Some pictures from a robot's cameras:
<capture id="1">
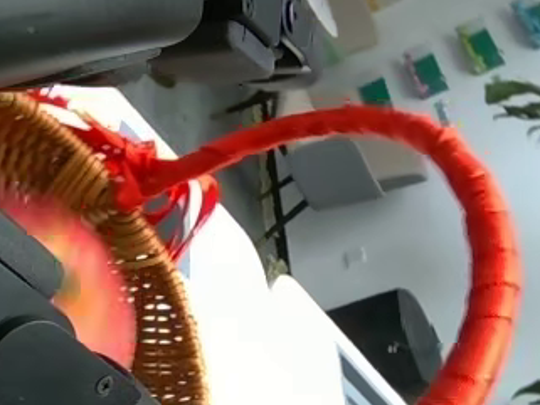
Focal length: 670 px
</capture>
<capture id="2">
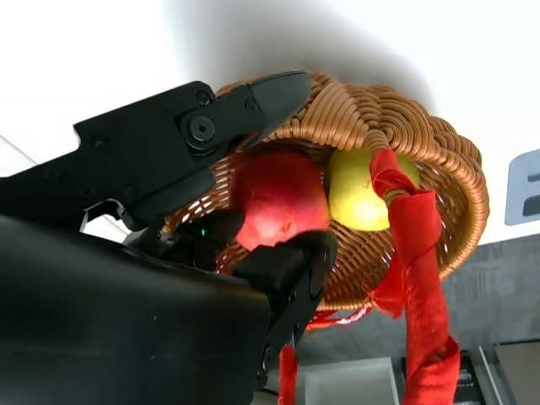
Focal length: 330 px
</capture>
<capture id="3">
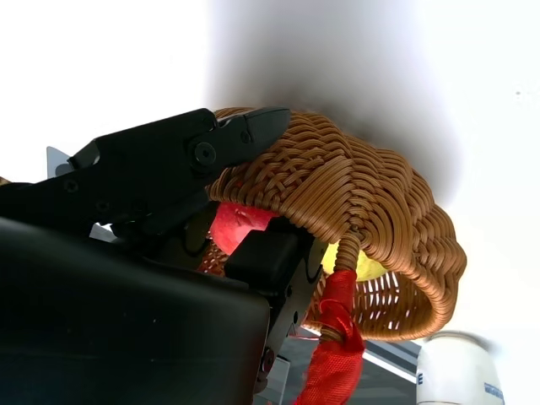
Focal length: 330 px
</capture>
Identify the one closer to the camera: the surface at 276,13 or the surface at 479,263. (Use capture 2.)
The surface at 276,13

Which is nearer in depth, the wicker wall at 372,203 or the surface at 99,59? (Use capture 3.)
The wicker wall at 372,203

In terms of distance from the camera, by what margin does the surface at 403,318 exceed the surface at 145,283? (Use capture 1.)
1.93 meters

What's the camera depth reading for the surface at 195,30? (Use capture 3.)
0.20 meters

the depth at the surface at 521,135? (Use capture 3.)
0.20 meters

